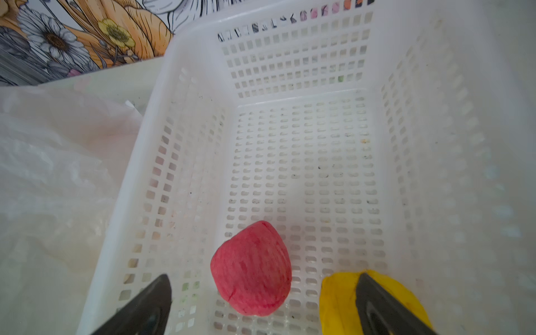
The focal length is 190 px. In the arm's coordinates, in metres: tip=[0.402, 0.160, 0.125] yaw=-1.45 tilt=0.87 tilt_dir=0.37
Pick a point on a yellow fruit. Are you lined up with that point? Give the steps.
Yellow fruit: at (339, 301)
Where the gripper would land if it went straight down: (280, 275)
Gap right in the picture ≈ 0.040 m
Gap up in the picture ≈ -0.016 m
Picture right, in the arm's axes = (cos(yaw), sin(yaw)) = (cos(-1.45), sin(-1.45)) = (0.121, -0.993)
Picture up, in the arm's axes = (-sin(yaw), cos(yaw)) = (0.993, 0.121)
Move = gap right · picture right + gap up · picture up = 0.040 · (0.121, -0.993) + (-0.016) · (0.993, 0.121) = (-0.011, -0.042) m
Target = tip + move = (0.402, 0.160) + (-0.011, -0.042) = (0.391, 0.118) m
Distance to move = √((-0.011)² + (-0.042)²) = 0.043 m
Lined up (within 0.02 m)? 0.043 ≥ 0.02, so no
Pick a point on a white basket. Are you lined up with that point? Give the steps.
White basket: at (261, 17)
Where the gripper would land if it went straight down: (280, 275)
Gap right in the picture ≈ -0.004 m
Gap up in the picture ≈ 0.227 m
Picture right, in the arm's axes = (cos(yaw), sin(yaw)) = (cos(-1.45), sin(-1.45)) = (0.121, -0.993)
Picture up, in the arm's axes = (-sin(yaw), cos(yaw)) = (0.993, 0.121)
Move = gap right · picture right + gap up · picture up = -0.004 · (0.121, -0.993) + 0.227 · (0.993, 0.121) = (0.225, 0.031) m
Target = tip + move = (0.402, 0.160) + (0.225, 0.031) = (0.627, 0.191) m
Distance to move = √(0.225² + 0.031²) = 0.227 m
Lined up (within 0.02 m)? 0.227 ≥ 0.02, so no
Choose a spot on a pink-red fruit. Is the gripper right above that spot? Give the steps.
Pink-red fruit: at (252, 269)
Where the gripper would land if it went straight down: (280, 275)
Gap right in the picture ≈ -0.020 m
Gap up in the picture ≈ 0.003 m
Picture right, in the arm's axes = (cos(yaw), sin(yaw)) = (cos(-1.45), sin(-1.45)) = (0.121, -0.993)
Picture up, in the arm's axes = (-sin(yaw), cos(yaw)) = (0.993, 0.121)
Move = gap right · picture right + gap up · picture up = -0.020 · (0.121, -0.993) + 0.003 · (0.993, 0.121) = (0.001, 0.020) m
Target = tip + move = (0.402, 0.160) + (0.001, 0.020) = (0.403, 0.180) m
Distance to move = √(0.001² + 0.020²) = 0.02002 m
Lined up (within 0.02 m)? 0.02002 ≥ 0.02, so no
